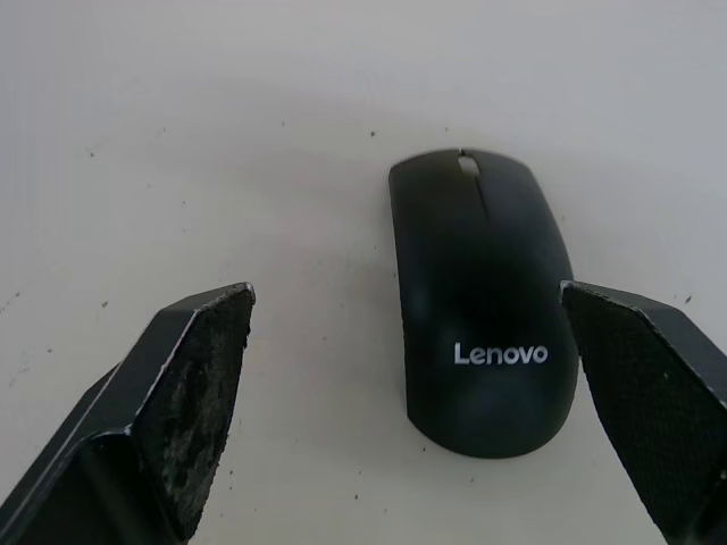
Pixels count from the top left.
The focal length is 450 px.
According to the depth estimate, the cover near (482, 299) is 126mm from the camera.
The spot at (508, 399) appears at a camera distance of 119mm.
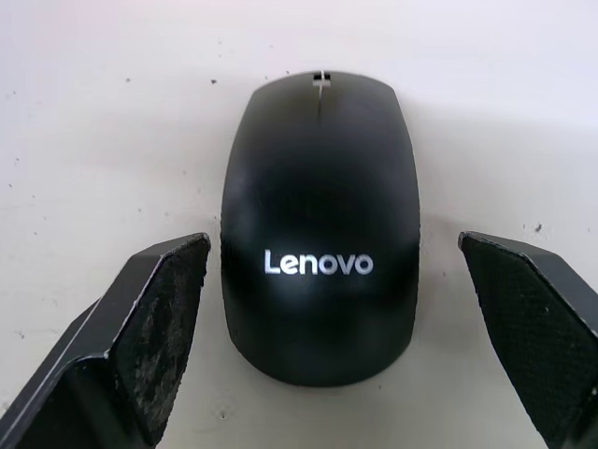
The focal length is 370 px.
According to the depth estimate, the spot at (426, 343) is 94mm from the camera.
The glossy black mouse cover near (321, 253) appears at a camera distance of 88mm.
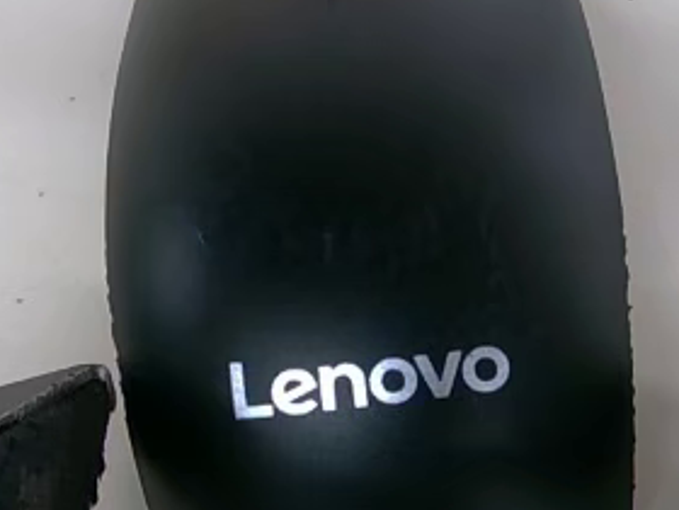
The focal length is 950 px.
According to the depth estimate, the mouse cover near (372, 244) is 91mm from the camera.
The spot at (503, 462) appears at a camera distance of 86mm.
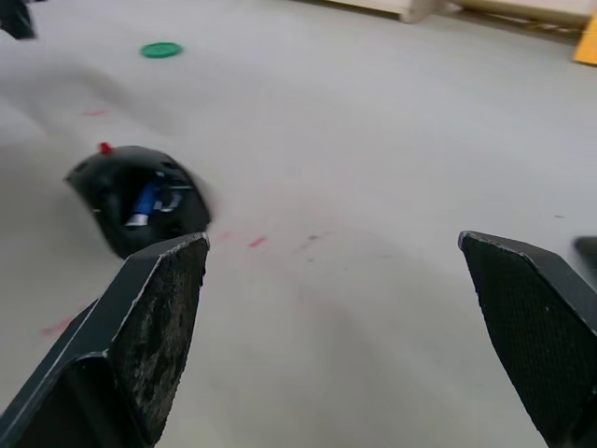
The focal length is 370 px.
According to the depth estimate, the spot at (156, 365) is 67mm from the camera.
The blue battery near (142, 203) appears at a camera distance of 200mm.
